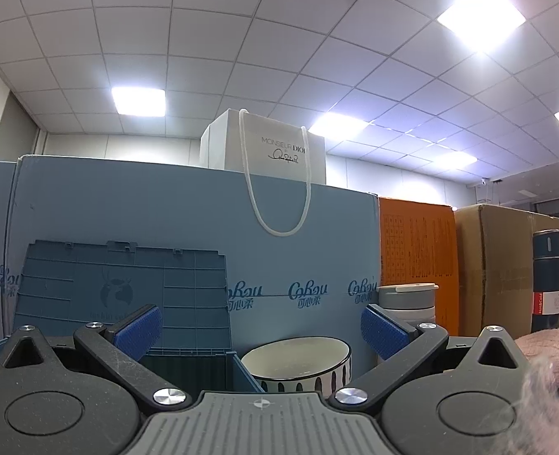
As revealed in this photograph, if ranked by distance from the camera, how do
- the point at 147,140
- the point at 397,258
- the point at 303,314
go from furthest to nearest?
the point at 147,140
the point at 397,258
the point at 303,314

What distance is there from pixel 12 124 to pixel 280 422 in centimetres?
400.7

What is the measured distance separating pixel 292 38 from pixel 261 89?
836mm

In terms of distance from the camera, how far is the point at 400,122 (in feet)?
11.272

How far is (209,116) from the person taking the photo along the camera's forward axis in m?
3.433

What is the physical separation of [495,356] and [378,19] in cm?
242.3

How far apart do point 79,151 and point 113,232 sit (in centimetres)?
422.1

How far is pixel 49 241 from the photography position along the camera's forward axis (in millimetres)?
238

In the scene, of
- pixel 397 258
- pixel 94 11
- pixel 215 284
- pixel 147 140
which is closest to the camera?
pixel 215 284

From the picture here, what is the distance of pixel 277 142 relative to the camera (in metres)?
0.396

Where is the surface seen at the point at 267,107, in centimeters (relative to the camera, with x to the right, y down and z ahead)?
(-11.8, -133.2, 324.5)

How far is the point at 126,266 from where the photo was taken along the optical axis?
0.255m

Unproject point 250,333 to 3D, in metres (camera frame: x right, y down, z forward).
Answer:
(-0.030, 0.115, 0.321)

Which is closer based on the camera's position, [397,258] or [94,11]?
[397,258]

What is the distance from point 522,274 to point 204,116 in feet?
11.569

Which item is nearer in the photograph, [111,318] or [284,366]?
[111,318]

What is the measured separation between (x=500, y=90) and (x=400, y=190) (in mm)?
2657

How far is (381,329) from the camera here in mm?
108

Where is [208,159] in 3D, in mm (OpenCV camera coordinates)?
(-95, -92, 402)

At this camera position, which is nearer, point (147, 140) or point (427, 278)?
point (427, 278)

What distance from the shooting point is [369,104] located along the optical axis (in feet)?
10.140

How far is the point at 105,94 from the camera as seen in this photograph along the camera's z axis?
2.705 meters

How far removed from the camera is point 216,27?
1.950 meters
